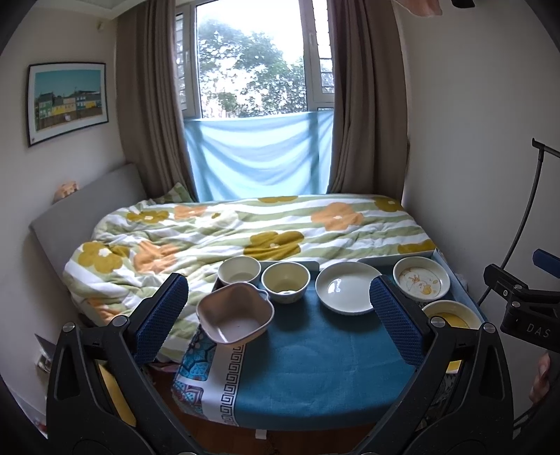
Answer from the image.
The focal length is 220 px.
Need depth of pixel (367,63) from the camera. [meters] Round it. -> roughly 1.06 m
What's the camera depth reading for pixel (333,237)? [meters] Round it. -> roughly 1.04 m
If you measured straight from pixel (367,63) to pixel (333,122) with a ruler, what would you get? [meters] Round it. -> roughly 0.49 m
